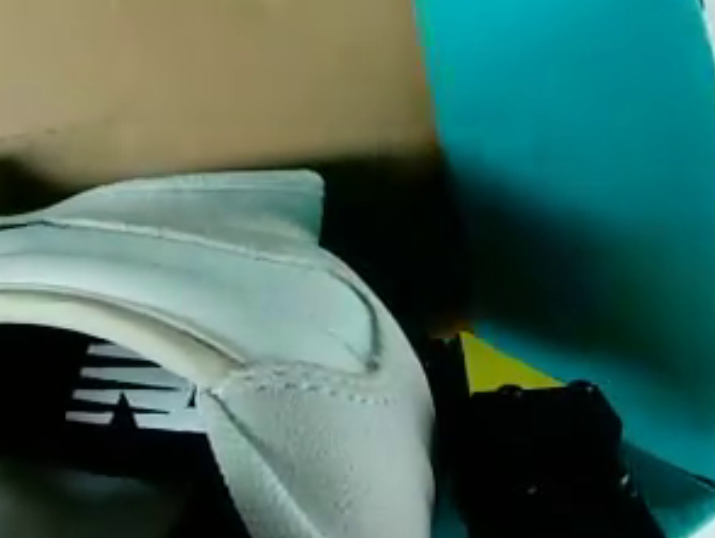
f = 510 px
Give the 3D distance separating point (400,108) and point (181,45). Report lengths in centimeters.
Answer: 10 cm
How much distance separates the camera from point (648,242)? Report lengths in centimeters.
Answer: It's about 11 cm away.
Estimate the true distance between point (667,514) and point (660,8). Report lengths in centimeters.
Answer: I get 12 cm.
Measured from the camera, is point (667,514) farther than point (400,108)?
Answer: nope
Point (711,154) and point (665,490): which is further from the camera?
Answer: point (665,490)
I want to know how far point (711,154) is from point (648,242). Report lengths in centimeters.
Answer: I get 3 cm.
Less than 4 cm between the lens and point (660,8)?
Answer: nope
